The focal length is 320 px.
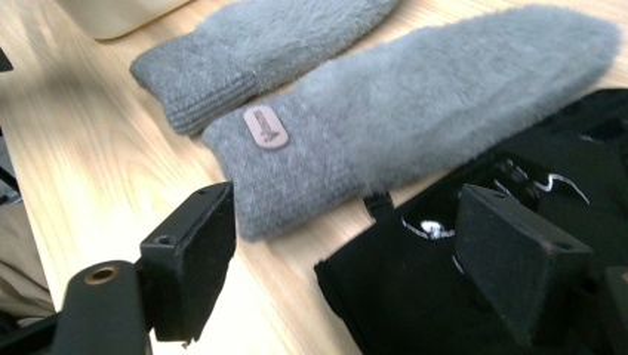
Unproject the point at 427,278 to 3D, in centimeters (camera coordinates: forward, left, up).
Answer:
(13.3, -4.7, -4.2)

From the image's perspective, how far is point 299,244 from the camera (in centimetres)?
16.3

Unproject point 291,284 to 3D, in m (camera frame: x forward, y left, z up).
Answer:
(0.153, 0.010, -0.051)

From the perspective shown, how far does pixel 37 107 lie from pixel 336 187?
27.1cm

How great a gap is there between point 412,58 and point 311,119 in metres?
0.065

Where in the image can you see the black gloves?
(474, 295)

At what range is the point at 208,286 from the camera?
78 mm

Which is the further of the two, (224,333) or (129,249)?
(129,249)

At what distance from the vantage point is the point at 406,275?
0.135m

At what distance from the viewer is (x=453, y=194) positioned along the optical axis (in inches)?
6.13

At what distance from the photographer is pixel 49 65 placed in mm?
295

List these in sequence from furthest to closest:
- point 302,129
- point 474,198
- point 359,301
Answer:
point 302,129
point 359,301
point 474,198

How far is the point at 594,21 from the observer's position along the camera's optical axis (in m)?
0.173

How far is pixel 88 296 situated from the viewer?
0.185ft

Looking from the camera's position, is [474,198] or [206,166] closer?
[474,198]

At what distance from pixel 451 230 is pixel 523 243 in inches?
3.09

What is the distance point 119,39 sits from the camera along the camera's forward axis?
0.299m

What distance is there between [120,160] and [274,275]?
0.457 ft
